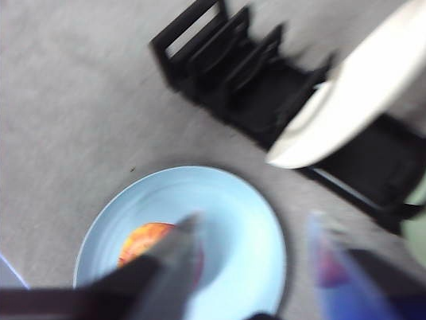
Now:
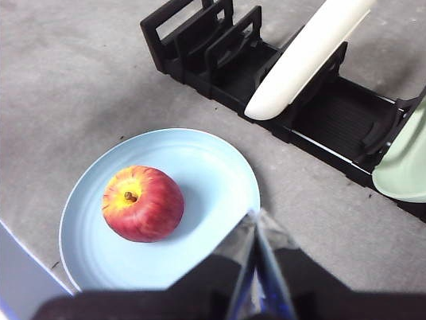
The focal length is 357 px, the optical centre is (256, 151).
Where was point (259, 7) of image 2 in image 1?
[279, 27]
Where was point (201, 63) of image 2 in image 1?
[215, 81]
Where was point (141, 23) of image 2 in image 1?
[151, 42]
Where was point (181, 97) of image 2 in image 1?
[194, 122]
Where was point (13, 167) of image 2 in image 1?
[18, 203]
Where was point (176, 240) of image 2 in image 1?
[196, 294]
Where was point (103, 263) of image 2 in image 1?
out of view
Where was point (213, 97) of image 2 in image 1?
[228, 124]
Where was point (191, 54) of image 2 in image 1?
[205, 74]
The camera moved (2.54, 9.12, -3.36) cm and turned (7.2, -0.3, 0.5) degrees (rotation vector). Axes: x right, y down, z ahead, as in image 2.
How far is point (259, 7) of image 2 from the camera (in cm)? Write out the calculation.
Same point in image 1: (279, 27)
Lens distortion: small
Corrected for the turn = (279, 27) rotated by (-7.2, 0.3, -0.5) degrees = (279, 75)
Disparity in y = 75 − 7 = 68 px
Pixels from centre = 75 − 151 = -76 px
Depth = (focal length × move down − pixels from centre × move ahead) ÷ disparity = (357 × 9.12 − (-76) × (-3.36)) ÷ 68 = (3255.84 − 255.36) ÷ 68 = 3000.48 ÷ 68 = 44.1 cm
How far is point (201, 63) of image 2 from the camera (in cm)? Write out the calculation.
Same point in image 1: (215, 81)
Lens distortion: small
Corrected for the turn = (215, 81) rotated by (-7.2, 0.3, -0.5) degrees = (217, 127)
Disparity in y = 127 − 63 = 64 px
Pixels from centre = 127 − 151 = -24 px
Depth = (focal length × move down − pixels from centre × move ahead) ÷ disparity = (357 × 9.12 − (-24) × (-3.36)) ÷ 64 = (3255.84 − 80.64) ÷ 64 = 3175.2 ÷ 64 = 49.6 cm
